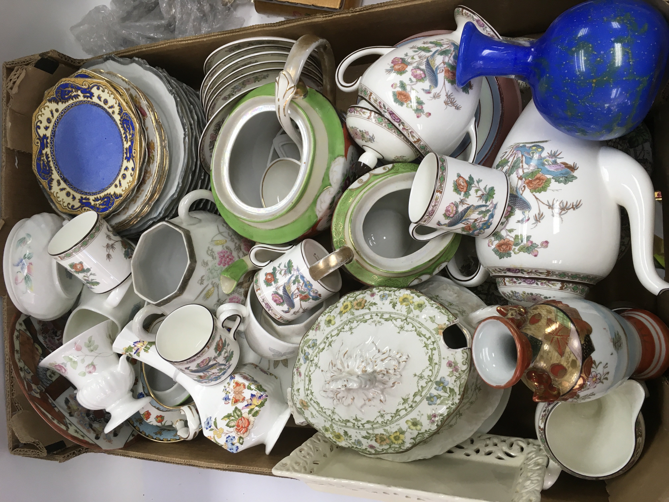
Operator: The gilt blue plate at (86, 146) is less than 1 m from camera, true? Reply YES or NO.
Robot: YES
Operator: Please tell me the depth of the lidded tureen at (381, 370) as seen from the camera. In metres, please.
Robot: ~0.502 m
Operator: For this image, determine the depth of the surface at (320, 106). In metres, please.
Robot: ~0.556 m
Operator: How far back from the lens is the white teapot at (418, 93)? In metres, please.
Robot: ~0.491 m
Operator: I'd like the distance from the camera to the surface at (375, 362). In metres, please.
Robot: ~0.505 m
